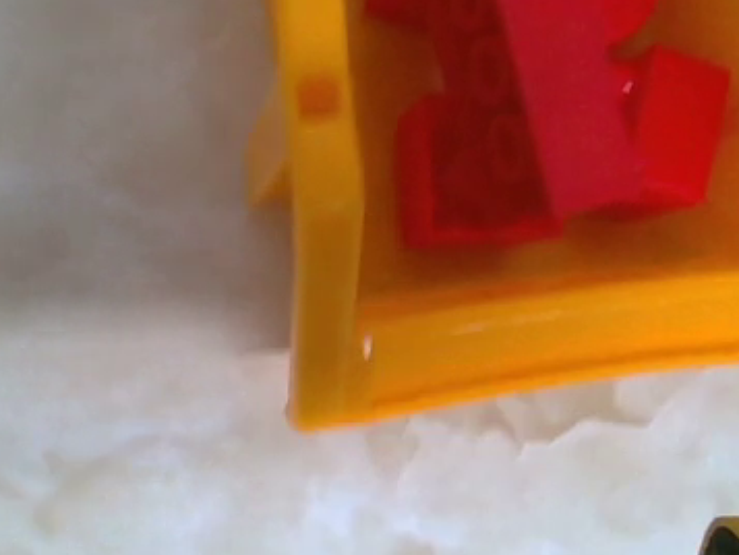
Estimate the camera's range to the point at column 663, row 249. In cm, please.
About 21.8 centimetres

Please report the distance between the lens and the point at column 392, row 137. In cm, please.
About 20.1 centimetres

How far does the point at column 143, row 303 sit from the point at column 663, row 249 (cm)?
About 13.2 centimetres

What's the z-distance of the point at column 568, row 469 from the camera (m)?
About 0.211 metres

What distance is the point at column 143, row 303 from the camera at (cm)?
About 18.7 centimetres

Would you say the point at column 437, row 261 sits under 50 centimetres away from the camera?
Yes

